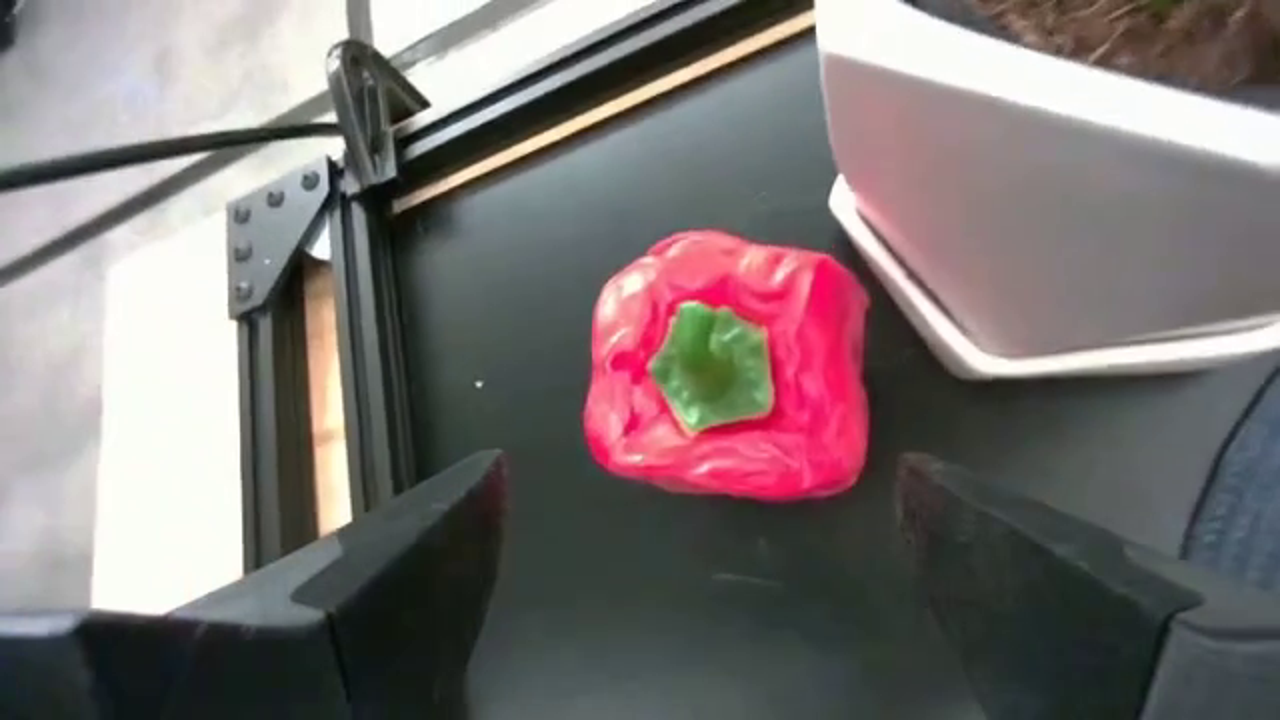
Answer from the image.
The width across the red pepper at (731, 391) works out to 6.2 cm.
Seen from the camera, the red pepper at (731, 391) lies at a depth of 14.4 cm.
